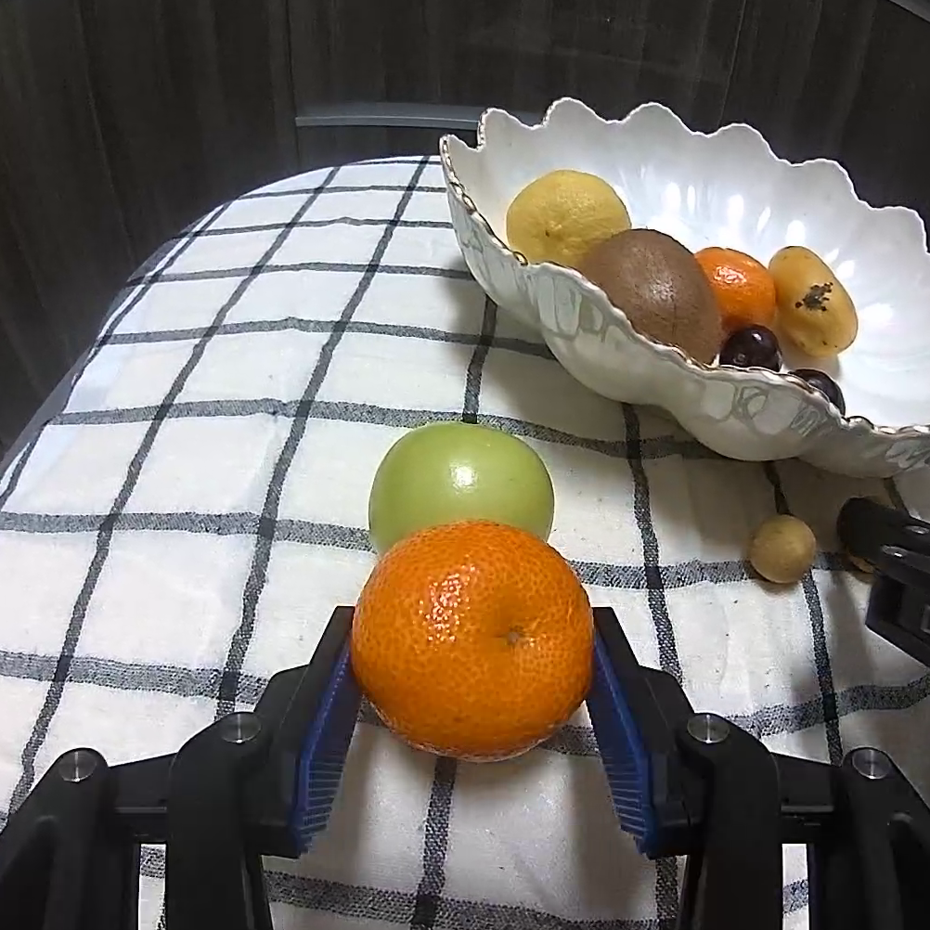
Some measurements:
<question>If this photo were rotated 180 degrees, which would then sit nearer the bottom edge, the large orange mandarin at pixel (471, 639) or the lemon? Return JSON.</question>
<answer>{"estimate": "the lemon"}</answer>
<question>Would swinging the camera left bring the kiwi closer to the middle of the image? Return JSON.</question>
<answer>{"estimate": "no"}</answer>
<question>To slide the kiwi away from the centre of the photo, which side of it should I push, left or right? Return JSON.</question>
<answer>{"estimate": "left"}</answer>
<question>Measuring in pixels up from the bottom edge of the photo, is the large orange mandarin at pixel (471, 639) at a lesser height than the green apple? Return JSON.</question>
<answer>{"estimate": "yes"}</answer>
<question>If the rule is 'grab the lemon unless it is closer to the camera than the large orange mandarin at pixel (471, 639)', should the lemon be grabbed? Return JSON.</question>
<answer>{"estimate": "yes"}</answer>
